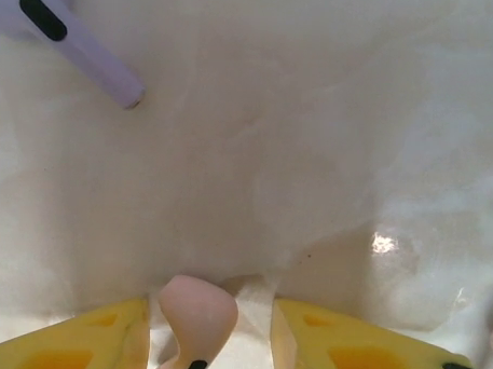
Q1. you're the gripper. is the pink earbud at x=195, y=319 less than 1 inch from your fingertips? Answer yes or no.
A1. Yes

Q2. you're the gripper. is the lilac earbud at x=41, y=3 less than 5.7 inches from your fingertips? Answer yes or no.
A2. Yes

